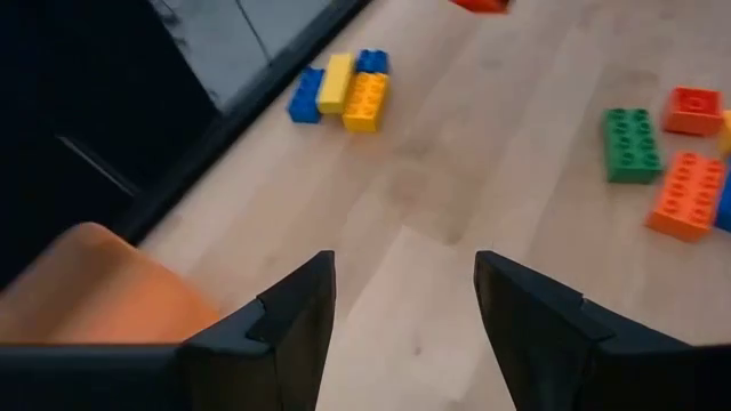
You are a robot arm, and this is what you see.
Q1. Measuring each object's horizontal distance from the right edge of the image, which is farther, the small orange block at x=681, y=217 or the yellow block at x=361, y=115?
A1. the yellow block

Q2. In a mirror-image copy of this photo, is the green block at x=633, y=159 to the left or right of the yellow block at x=361, y=115?
A2. left

Q3. With image rows numbered from the top starting at zero, is the row number of the small orange block at x=681, y=217 smaller than that of the yellow block at x=361, y=115?
A3. no

